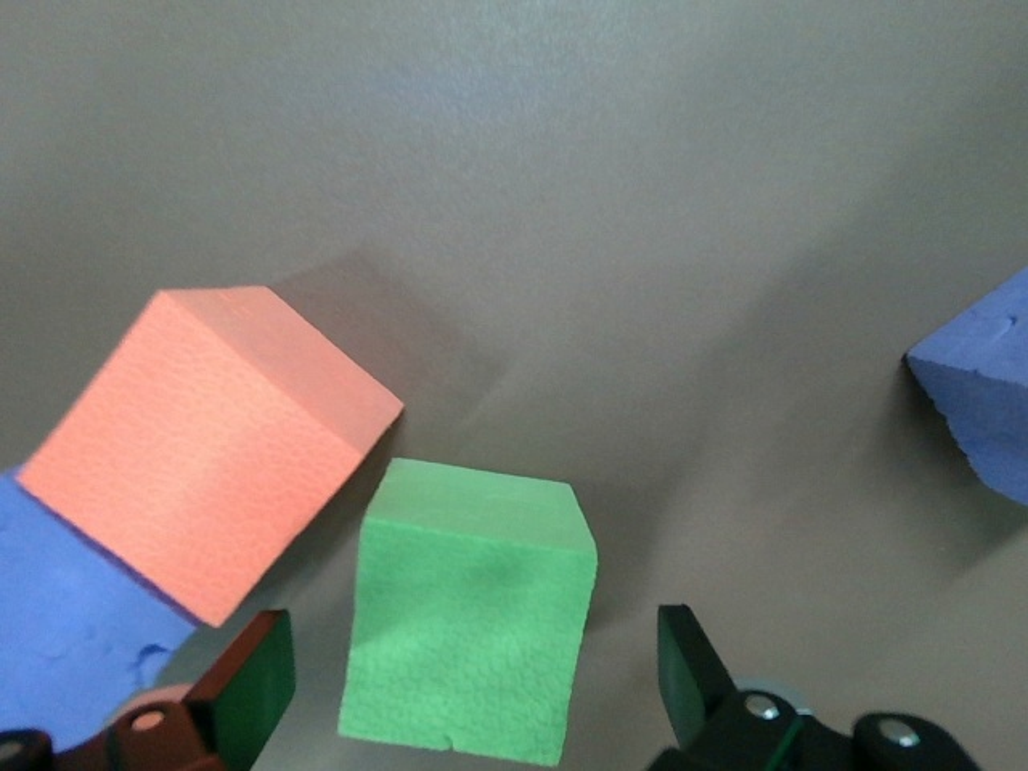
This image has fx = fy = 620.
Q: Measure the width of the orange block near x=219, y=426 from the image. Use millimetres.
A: 58 millimetres, roughly.
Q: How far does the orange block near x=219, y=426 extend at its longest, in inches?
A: It comes to about 3.2 inches.
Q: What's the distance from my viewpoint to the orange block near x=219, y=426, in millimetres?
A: Its depth is about 141 millimetres.
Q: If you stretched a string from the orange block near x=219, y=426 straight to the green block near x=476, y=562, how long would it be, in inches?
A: Looks like 2.7 inches.
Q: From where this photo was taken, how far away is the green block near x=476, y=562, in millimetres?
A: About 152 millimetres from the camera.
